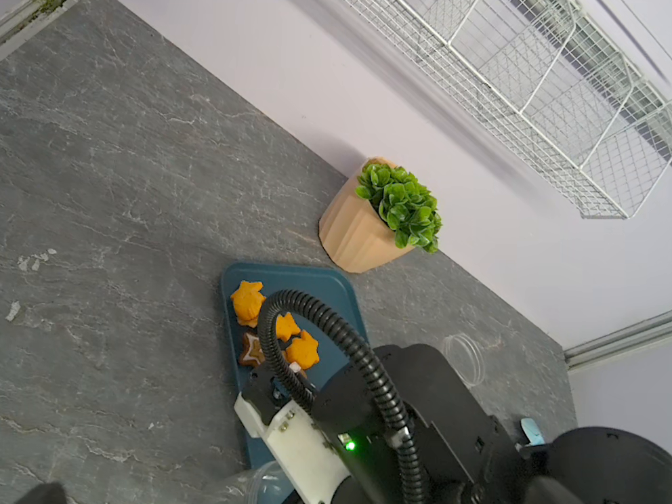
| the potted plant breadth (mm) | 165 |
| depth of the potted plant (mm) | 588 |
